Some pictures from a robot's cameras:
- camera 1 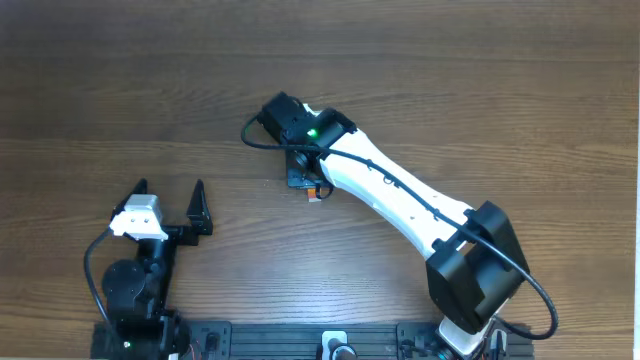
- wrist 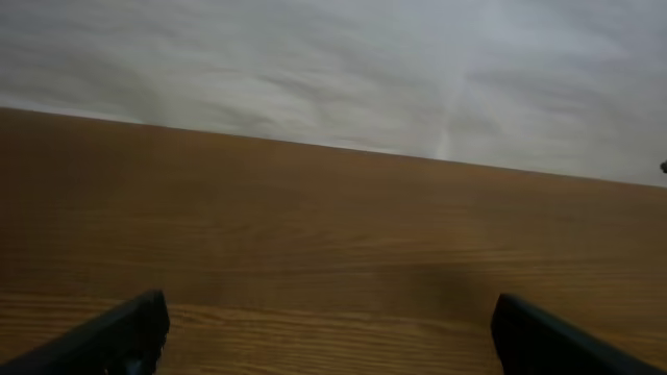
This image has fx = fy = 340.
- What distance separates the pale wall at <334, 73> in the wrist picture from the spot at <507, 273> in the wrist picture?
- ~40.2 cm
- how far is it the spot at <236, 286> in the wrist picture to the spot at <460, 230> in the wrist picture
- They're about 30.3 cm apart.
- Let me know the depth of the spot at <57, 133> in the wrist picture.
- Around 53.3 cm.
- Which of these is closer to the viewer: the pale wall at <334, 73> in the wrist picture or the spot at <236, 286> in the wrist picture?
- The spot at <236, 286> in the wrist picture, by the look of it.
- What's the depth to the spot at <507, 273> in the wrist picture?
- 39.4 cm from the camera.
